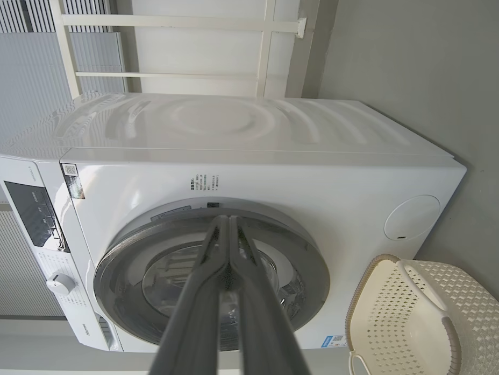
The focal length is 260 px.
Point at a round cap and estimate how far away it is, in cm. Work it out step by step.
Pixel: (411, 217)
Edge pixels: (385, 233), (439, 203)
Size in the image = √((439 - 385)² + (233 - 203)²) = 62 px
Physical size ≈ 10.2 cm
Distance = focal length · physical size / size in the image = 260 · 10.2 / 62 = 42.8 cm
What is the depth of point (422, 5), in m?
0.518
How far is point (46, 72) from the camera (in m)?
1.071
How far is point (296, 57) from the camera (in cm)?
102.3
